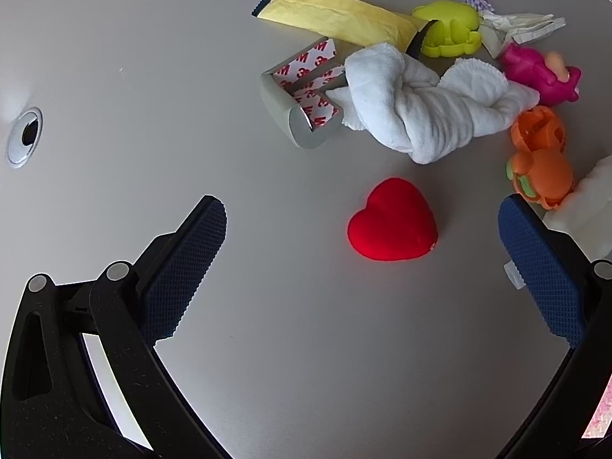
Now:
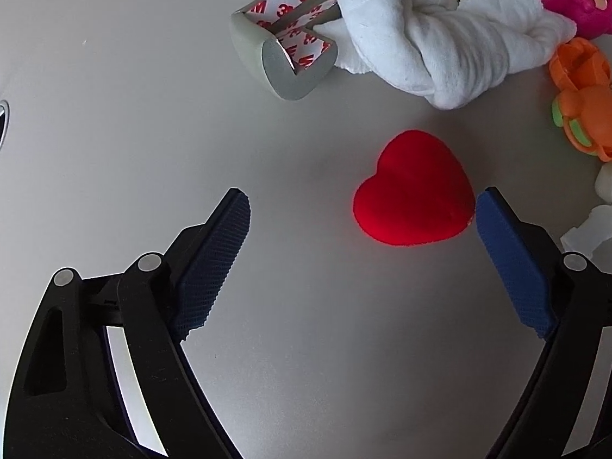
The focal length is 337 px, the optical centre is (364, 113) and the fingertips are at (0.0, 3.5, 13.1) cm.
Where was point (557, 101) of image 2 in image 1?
[511, 160]
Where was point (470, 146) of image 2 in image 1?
[439, 190]
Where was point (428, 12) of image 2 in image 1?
[414, 87]
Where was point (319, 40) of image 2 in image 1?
[330, 105]
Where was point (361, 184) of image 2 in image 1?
[353, 215]
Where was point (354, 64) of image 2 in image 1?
[354, 124]
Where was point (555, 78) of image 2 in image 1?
[514, 140]
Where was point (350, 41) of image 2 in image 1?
[353, 107]
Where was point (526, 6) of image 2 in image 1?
[494, 85]
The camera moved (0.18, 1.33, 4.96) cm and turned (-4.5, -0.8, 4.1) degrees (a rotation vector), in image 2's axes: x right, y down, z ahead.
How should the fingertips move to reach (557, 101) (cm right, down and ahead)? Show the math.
In image 1: (511, 160)
Lens distortion: too large to triangulate
Depth by eye: about 14.0 cm
Right of the camera: about 9.1 cm
Down from the camera: about -0.6 cm
Offset = (right, down, depth) - fingertips = (9.1, -0.6, 14.0) - (0.0, 3.5, 13.1) = (9.1, -4.1, 0.9) cm
Between the fingers? no
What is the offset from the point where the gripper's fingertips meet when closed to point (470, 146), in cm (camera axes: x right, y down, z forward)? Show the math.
In image 1: (439, 190)
Lens distortion: small
Without the rotation = (439, 190) rotated by (4.5, 0.8, -4.1) degrees = (447, 157)
Shift in x = 447 - 470 = -23 px
Pixels from centre = 447 - 364 = 83 px
Depth = (focal length * move right - pixels from centre * move ahead) / shift = (337 * 0.18 - 83 * 4.96) / (-23) = (60.66 - 411.68) / (-23) = -351.02 / (-23) = 15.3 cm
Right of the camera: about 5.0 cm
Down from the camera: about 1.6 cm
Offset = (right, down, depth) - fingertips = (5.0, 1.6, 15.3) - (0.0, 3.5, 13.1) = (5.0, -1.9, 2.2) cm
Between the fingers? no
